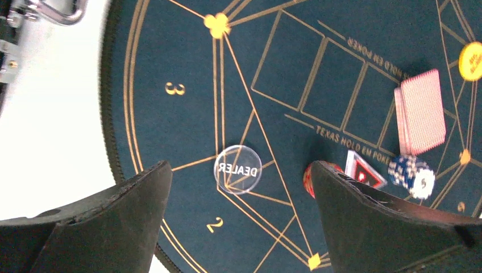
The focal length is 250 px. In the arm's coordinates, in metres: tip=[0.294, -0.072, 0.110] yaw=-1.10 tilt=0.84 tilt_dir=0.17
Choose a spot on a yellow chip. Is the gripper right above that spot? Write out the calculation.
Yellow chip: at (467, 65)
Spot straight below the gripper: (208, 146)
Gap right in the image ≈ 0.371 m
Gap up in the image ≈ 0.102 m
Image right, in the arm's axes = (cos(yaw), sin(yaw)) = (cos(-1.10), sin(-1.10)) = (0.454, -0.891)
Image up, in the arm's axes = (-sin(yaw), cos(yaw)) = (0.891, 0.454)
Move = gap right × image right + gap up × image up = 0.371 × (0.454, -0.891) + 0.102 × (0.891, 0.454) = (0.259, -0.284) m
New position = tip + move = (0.294, -0.072) + (0.259, -0.284) = (0.553, -0.356) m
Distance to move = √(0.259² + (-0.284)²) = 0.384 m
Lined up (within 0.02 m)? 0.384 ≥ 0.02, so no
